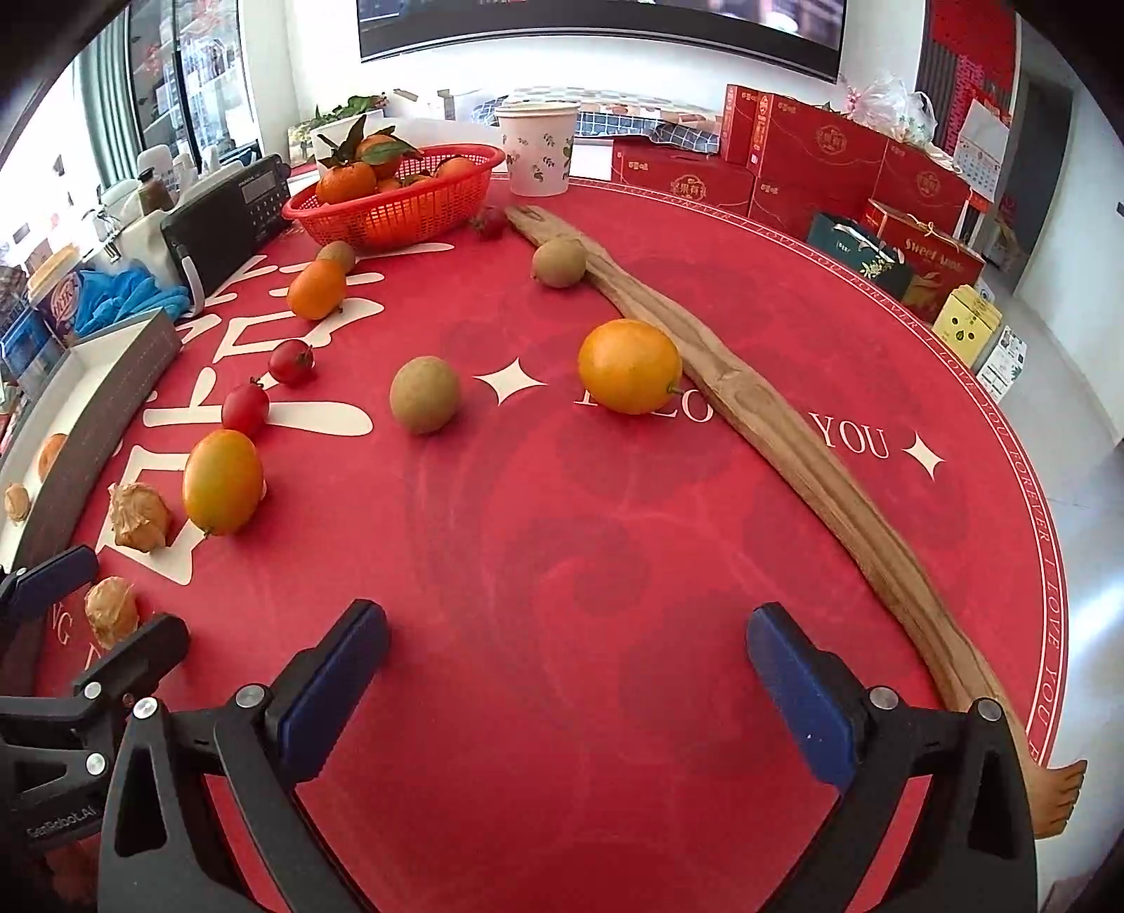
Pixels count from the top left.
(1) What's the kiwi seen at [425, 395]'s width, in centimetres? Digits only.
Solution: 2.7
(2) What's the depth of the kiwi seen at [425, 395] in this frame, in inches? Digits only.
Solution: 5.5
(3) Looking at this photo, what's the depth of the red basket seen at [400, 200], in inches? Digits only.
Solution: 8.2
